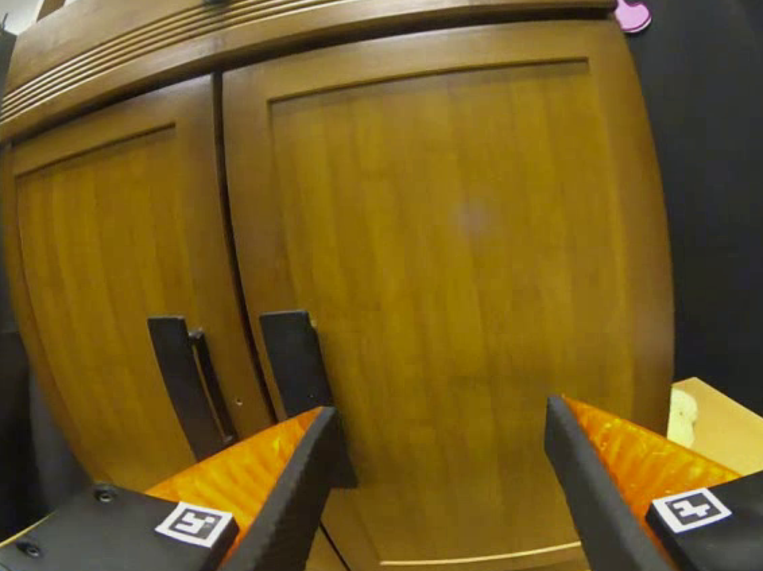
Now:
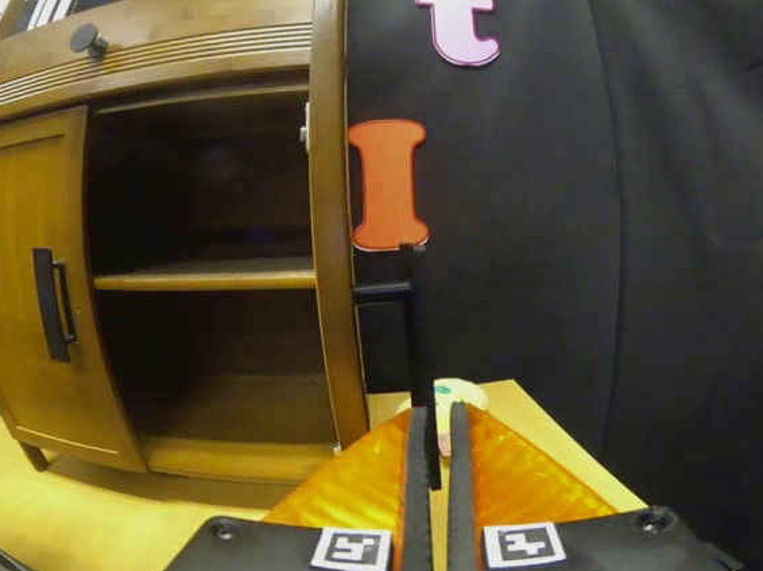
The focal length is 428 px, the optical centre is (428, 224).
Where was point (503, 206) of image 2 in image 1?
[684, 181]
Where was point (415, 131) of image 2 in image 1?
hidden
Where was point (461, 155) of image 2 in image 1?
hidden
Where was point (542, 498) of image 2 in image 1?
on the gripper
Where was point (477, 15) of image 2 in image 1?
out of view
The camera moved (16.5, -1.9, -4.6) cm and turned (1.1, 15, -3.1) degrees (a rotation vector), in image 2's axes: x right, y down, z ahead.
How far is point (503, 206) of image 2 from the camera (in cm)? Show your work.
Match in image 1: (684, 181)
Lens distortion: too large to triangulate
Depth by eye ≈ 101.4 cm
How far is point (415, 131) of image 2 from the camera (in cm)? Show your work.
Match in image 1: hidden, so can't triangulate
Depth by eye ≈ 99.2 cm
